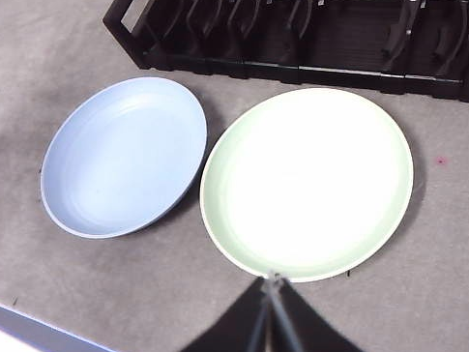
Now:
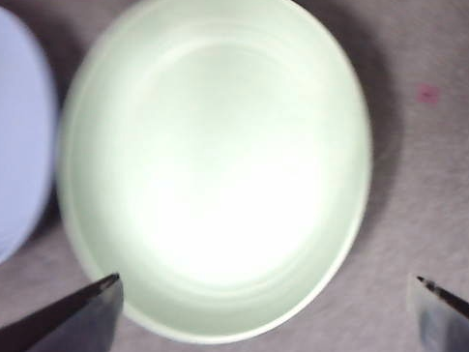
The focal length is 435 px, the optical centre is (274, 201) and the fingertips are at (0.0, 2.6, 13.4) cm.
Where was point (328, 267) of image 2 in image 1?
[375, 245]
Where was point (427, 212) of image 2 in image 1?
[441, 221]
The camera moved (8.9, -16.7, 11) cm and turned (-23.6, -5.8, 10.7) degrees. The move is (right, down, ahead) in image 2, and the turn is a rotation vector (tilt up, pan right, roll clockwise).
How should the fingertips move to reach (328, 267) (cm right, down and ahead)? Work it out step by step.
Same point in image 1: (375, 245)
Lens distortion: small
Without the rotation = (375, 245) rotated by (23.6, 5.8, -10.7) degrees = (419, 34)
Parallax in y = 34 - 267 = -233 px
Pixels from centre = 34 - 201 = -167 px
Depth = (focal length * move down - pixels from centre * move ahead) / parallax = (435 * (-16.7) - (-167) * 11) / (-233) = (-7264.5 - (-1837)) / (-233) = -5427.5 / (-233) = 23.3 cm
Right of the camera = (x - centre x) * depth / focal length = (328 - 274) * 23.3 / 435 = 2.9 cm
Down from the camera = (y - centre y) * depth / focal length = (267 - 201) * 23.3 / 435 = 3.5 cm
From the fingertips = (right, down, depth) - fingertips = (2.9, 3.5, 23.3) - (0.0, 2.6, 13.4) = (2.9, 0.9, 9.9) cm
Would closing now pinch that exact spot? no
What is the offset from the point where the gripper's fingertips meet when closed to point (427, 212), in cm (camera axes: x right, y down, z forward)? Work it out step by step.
Same point in image 1: (441, 221)
Lens distortion: small
Without the rotation = (441, 221) rotated by (23.6, 5.8, -10.7) degrees = (494, -10)
Parallax in y = -10 - 212 = -222 px
Pixels from centre = -10 - 201 = -211 px
Depth = (focal length * move down - pixels from centre * move ahead) / parallax = (435 * (-16.7) - (-211) * 11) / (-222) = (-7264.5 - (-2321)) / (-222) = -4943.5 / (-222) = 22.3 cm
Right of the camera = (x - centre x) * depth / focal length = (427 - 274) * 22.3 / 435 = 7.8 cm
Down from the camera = (y - centre y) * depth / focal length = (212 - 201) * 22.3 / 435 = 0.6 cm
From the fingertips = (right, down, depth) - fingertips = (7.8, 0.6, 22.3) - (0.0, 2.6, 13.4) = (7.8, -2.0, 8.9) cm
Would closing now pinch that exact spot? no
